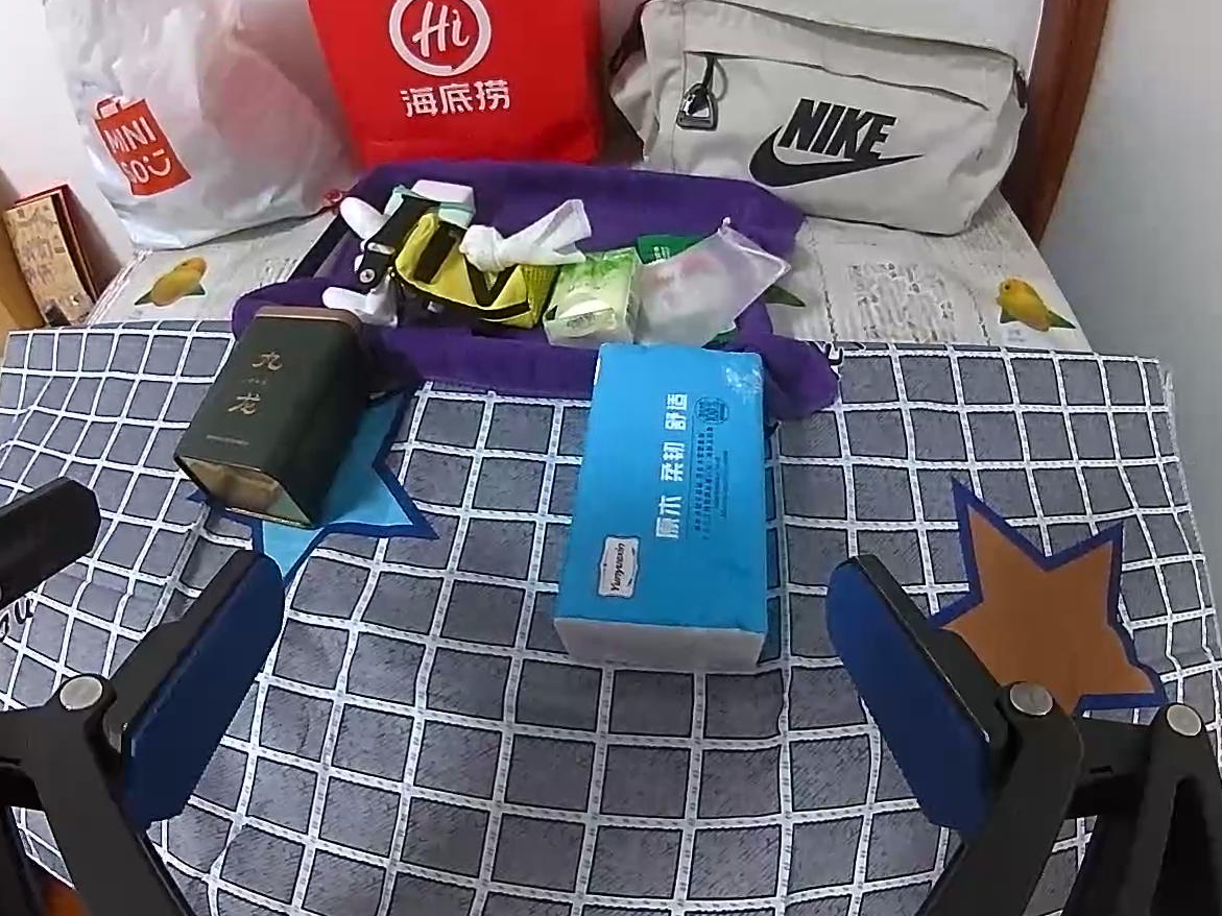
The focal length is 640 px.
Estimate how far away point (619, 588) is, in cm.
25.2
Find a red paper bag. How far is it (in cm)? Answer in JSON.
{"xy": [450, 19], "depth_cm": 45.2}
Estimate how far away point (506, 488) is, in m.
0.36
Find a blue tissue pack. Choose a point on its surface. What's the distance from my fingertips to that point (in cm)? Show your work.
Where the fingertips would meet: at (561, 550), depth ≈ 12.9 cm
Blue tissue pack: at (669, 499), depth ≈ 27.5 cm
Ahead = object depth − fingertip depth = 27.5 − 12.9 = 14.6 cm
Right of the fingertips ≈ 4.8 cm
Down from the fingertips ≈ 1.9 cm
Total distance = √(ahead² + right² + down²) = √(14.6² + 4.8² + 1.9²) = 15.5 cm
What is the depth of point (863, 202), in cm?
47.1
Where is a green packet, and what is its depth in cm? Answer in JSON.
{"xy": [596, 300], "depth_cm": 39.6}
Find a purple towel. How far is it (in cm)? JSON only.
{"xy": [606, 191], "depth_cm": 51.1}
